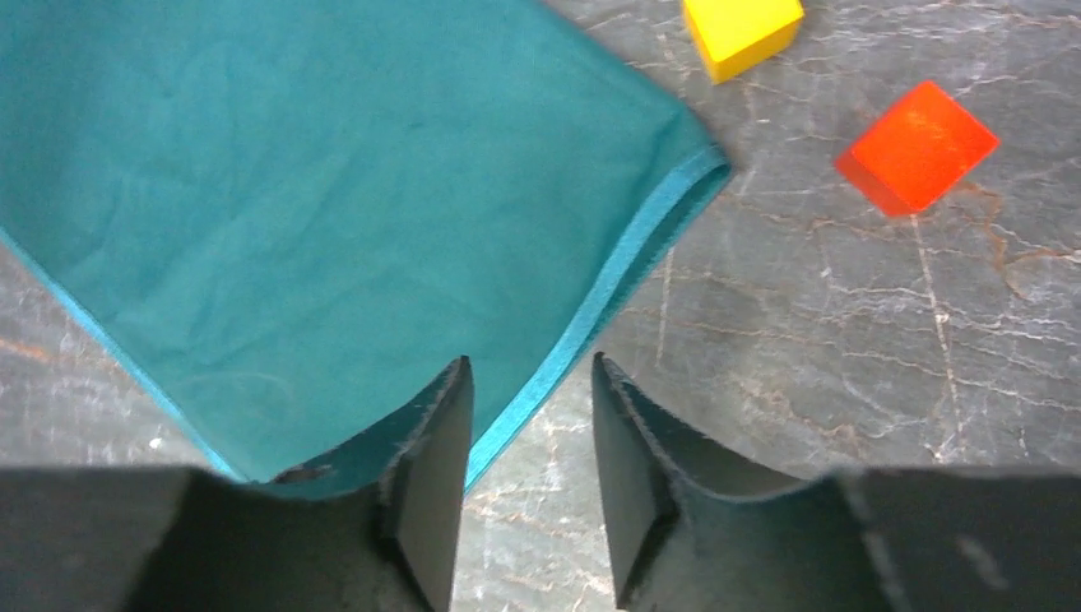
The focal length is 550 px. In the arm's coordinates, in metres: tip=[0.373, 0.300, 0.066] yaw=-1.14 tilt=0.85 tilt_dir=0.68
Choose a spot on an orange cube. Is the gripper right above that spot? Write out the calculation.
Orange cube: at (913, 153)
Going straight down, the gripper lands at: (573, 343)
Gap right in the image ≈ 0.098 m
Gap up in the image ≈ 0.058 m
Image right, in the arm's axes = (cos(yaw), sin(yaw)) = (cos(-1.14), sin(-1.14)) = (0.418, -0.909)
Image up, in the arm's axes = (-sin(yaw), cos(yaw)) = (0.909, 0.418)
Move = gap right × image right + gap up × image up = 0.098 × (0.418, -0.909) + 0.058 × (0.909, 0.418) = (0.094, -0.065) m
Goal = tip + move = (0.373, 0.300) + (0.094, -0.065) = (0.467, 0.235) m
Distance to move = √(0.094² + (-0.065)²) = 0.114 m
Lined up (within 0.02 m)? 0.114 ≥ 0.02, so no
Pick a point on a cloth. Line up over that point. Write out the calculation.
Cloth: at (339, 191)
Going straight down, the gripper lands at: (573, 343)
Gap right in the image ≈ -0.097 m
Gap up in the image ≈ 0.059 m
Image right, in the arm's axes = (cos(yaw), sin(yaw)) = (cos(-1.14), sin(-1.14)) = (0.418, -0.909)
Image up, in the arm's axes = (-sin(yaw), cos(yaw)) = (0.909, 0.418)
Move = gap right × image right + gap up × image up = -0.097 × (0.418, -0.909) + 0.059 × (0.909, 0.418) = (0.013, 0.113) m
Goal = tip + move = (0.373, 0.300) + (0.013, 0.113) = (0.386, 0.413) m
Distance to move = √(0.013² + 0.113²) = 0.114 m
Lined up to begin with (within 0.02 m)? 0.114 ≥ 0.02, so no
